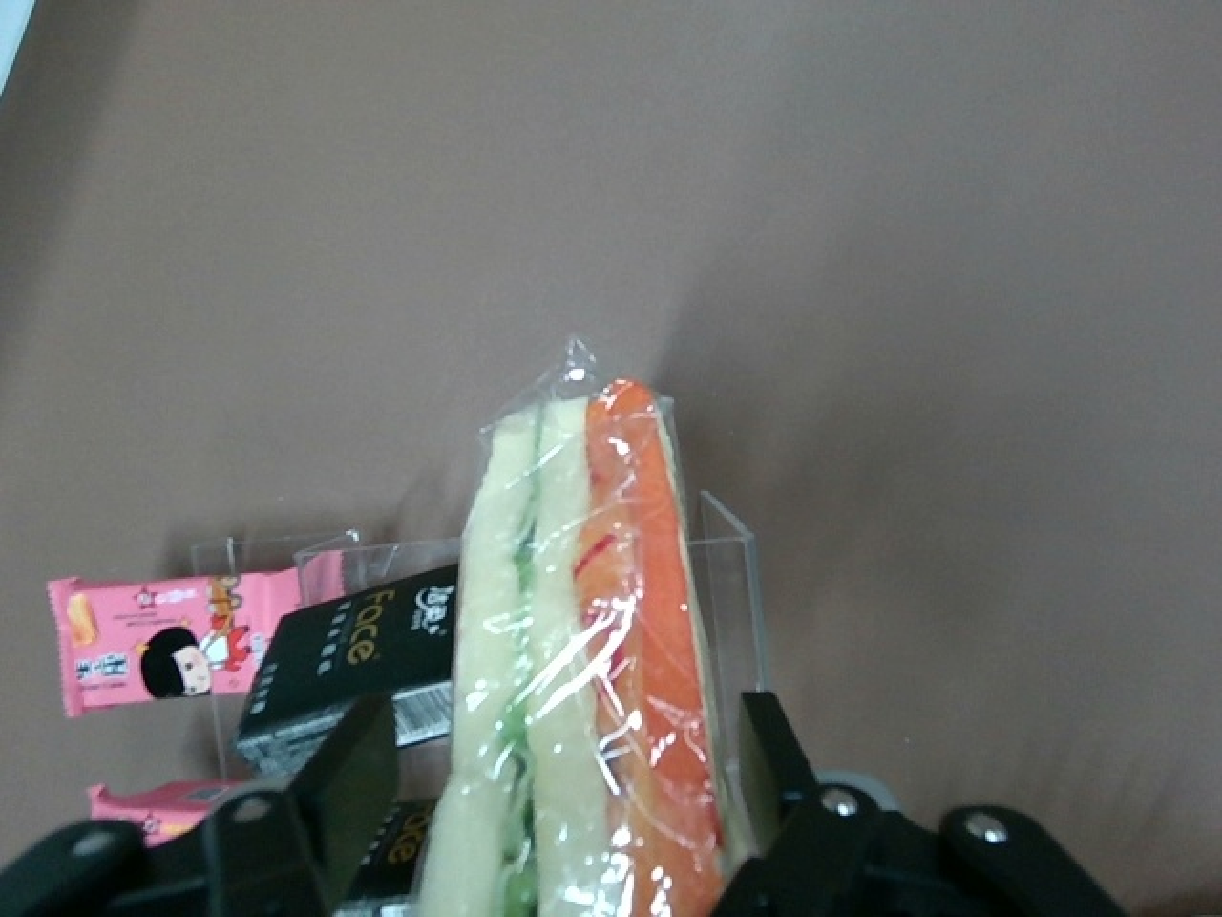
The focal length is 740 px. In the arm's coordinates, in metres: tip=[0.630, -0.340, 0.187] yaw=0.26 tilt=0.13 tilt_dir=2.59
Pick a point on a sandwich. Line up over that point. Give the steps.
Sandwich: at (583, 650)
Where the gripper would land: (573, 712)
Gap right in the image ≈ 0.005 m
Gap up in the image ≈ 0.017 m
Image right, in the arm's axes = (cos(yaw), sin(yaw)) = (cos(0.26), sin(0.26)) = (0.966, 0.257)
Image up, in the arm's axes = (-sin(yaw), cos(yaw)) = (-0.257, 0.966)
Move = gap right × image right + gap up × image up = 0.005 × (0.966, 0.257) + 0.017 × (-0.257, 0.966) = (0.000, 0.018) m
Goal = tip + move = (0.630, -0.340) + (0.000, 0.018) = (0.630, -0.322) m
Distance to move = √(0.000² + 0.018²) = 0.018 m
Already lined up (within 0.02 m)? 0.018 < 0.02, so yes
